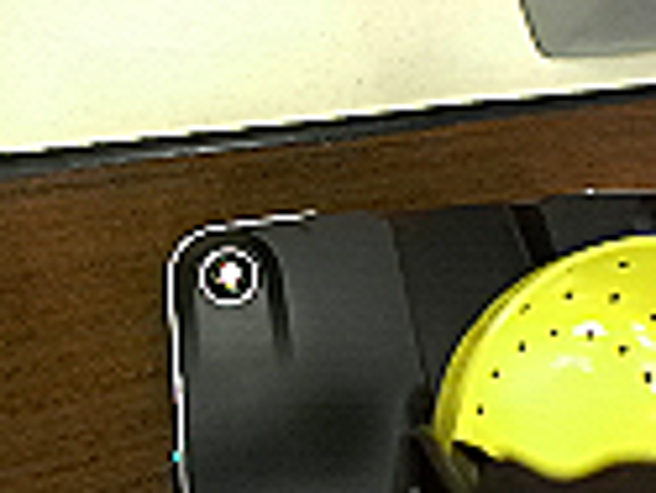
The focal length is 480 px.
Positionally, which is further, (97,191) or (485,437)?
(97,191)

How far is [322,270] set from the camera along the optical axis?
0.481 m

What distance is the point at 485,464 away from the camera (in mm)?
109

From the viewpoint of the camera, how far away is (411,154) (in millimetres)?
782

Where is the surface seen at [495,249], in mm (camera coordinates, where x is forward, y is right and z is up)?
(584, 210, -3)

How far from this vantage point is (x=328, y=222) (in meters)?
0.498

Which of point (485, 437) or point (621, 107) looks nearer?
point (485, 437)

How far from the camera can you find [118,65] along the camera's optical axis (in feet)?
2.613

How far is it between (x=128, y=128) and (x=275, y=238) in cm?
44.9

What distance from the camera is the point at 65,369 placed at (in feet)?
2.041

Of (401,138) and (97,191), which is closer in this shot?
(97,191)

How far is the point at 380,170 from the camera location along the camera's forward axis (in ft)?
2.519

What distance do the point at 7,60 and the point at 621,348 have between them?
3.024 ft

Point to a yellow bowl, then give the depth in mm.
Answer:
(621, 359), 152 mm

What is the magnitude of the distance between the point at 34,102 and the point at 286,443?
26.60 inches

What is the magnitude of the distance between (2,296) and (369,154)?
548 millimetres

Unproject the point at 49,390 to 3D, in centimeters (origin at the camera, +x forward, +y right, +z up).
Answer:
(61.7, -34.9, -18.2)

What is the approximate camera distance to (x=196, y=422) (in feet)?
1.397
